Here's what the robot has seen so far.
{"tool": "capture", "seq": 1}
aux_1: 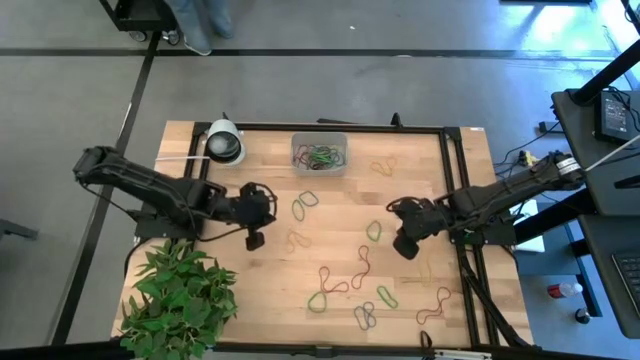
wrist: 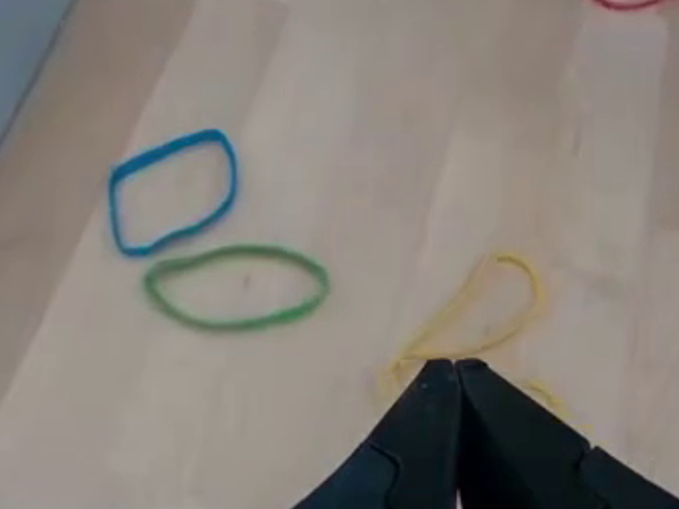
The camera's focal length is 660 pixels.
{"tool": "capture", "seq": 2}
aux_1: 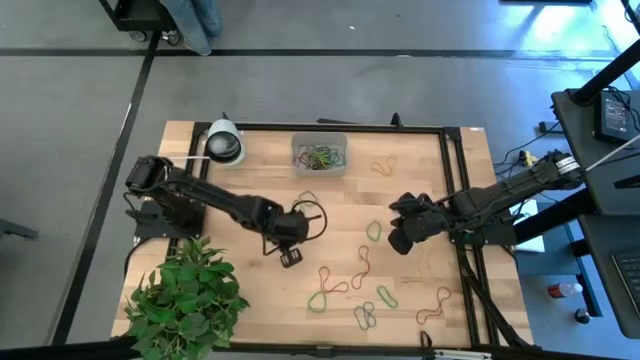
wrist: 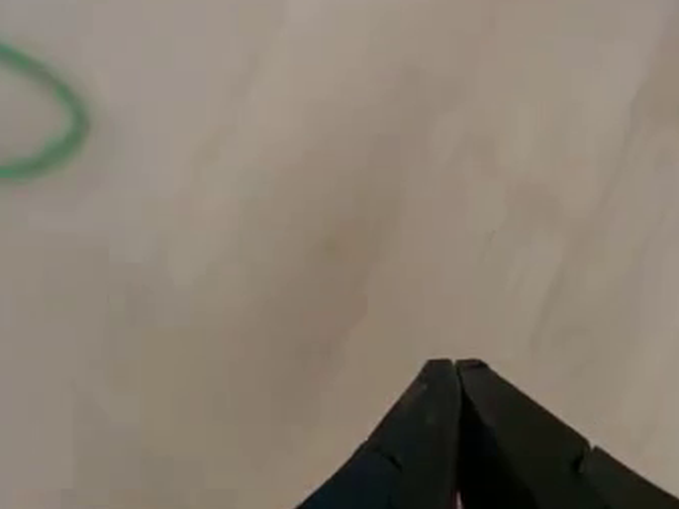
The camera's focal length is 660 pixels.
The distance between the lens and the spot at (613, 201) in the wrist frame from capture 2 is 0.175 m.
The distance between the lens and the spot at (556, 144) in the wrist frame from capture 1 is 0.300 m.
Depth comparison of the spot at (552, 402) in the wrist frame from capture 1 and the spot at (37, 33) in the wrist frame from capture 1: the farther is the spot at (37, 33) in the wrist frame from capture 1.
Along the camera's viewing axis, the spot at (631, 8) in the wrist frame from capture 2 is 0.174 m out.
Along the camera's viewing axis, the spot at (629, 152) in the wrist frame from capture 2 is 0.175 m out.
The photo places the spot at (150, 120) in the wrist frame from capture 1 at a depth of 0.306 m.
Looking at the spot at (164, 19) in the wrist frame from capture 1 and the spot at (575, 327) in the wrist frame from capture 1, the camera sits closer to the spot at (575, 327) in the wrist frame from capture 1.
